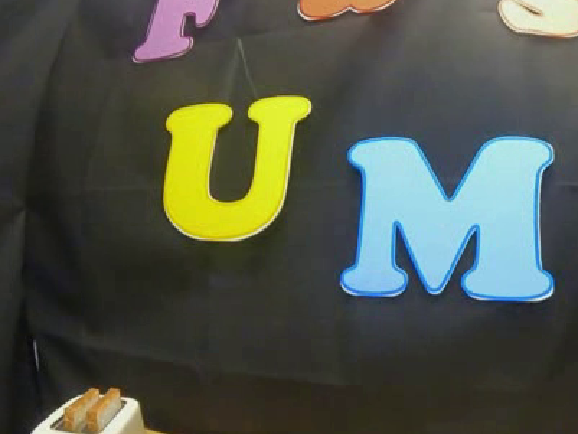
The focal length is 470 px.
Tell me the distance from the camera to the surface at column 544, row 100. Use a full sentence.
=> The surface at column 544, row 100 lies at roughly 76.4 cm from the camera.
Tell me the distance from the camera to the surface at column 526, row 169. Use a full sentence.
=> The surface at column 526, row 169 lies at roughly 75.2 cm from the camera.
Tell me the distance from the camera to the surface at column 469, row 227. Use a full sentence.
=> The surface at column 469, row 227 lies at roughly 77.1 cm from the camera.
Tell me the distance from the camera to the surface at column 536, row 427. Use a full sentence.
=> The surface at column 536, row 427 lies at roughly 67.0 cm from the camera.
